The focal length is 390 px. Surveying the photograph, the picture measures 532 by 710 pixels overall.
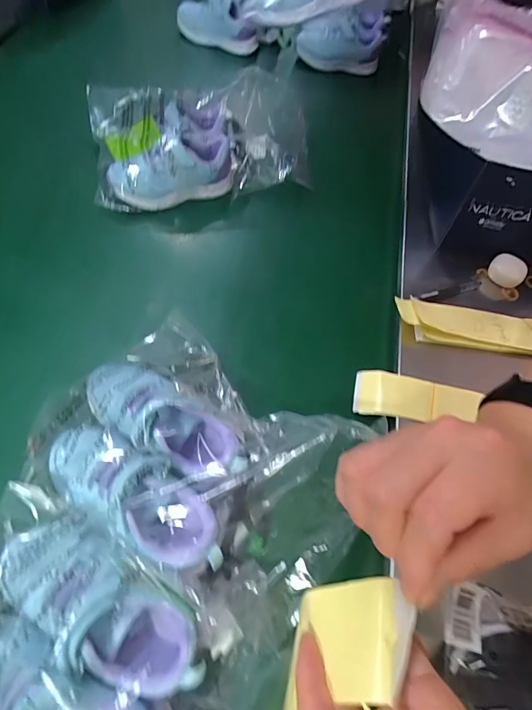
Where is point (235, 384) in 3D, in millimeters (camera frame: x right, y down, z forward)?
(-35, 34, 444)

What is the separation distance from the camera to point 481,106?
0.589m

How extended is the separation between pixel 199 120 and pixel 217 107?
0.036 m

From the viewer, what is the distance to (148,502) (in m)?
0.308

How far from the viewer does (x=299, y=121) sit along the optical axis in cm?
61.0

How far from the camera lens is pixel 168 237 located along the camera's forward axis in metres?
0.561

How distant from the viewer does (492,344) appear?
0.478 metres

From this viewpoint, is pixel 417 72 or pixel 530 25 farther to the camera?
pixel 417 72

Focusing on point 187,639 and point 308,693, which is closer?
point 308,693

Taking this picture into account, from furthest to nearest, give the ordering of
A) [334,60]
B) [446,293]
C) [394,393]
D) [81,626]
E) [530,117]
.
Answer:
[334,60] > [530,117] > [446,293] > [394,393] > [81,626]

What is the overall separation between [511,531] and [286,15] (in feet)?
2.105

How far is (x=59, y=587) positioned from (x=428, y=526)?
0.875 feet

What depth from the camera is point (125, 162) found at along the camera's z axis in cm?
53.5

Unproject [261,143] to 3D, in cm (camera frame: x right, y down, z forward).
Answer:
(-0.7, -33.1, 61.2)

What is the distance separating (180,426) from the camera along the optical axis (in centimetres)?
37.2

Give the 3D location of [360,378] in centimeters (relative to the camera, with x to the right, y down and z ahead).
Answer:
(11.2, 2.8, 46.7)

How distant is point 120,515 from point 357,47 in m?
0.894

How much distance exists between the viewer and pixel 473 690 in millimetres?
284

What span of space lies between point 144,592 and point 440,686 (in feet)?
0.706

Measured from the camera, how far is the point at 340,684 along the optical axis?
18.7cm

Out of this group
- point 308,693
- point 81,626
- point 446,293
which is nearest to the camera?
point 308,693

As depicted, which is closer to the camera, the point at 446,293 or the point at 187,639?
the point at 187,639

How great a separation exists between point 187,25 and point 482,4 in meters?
0.560
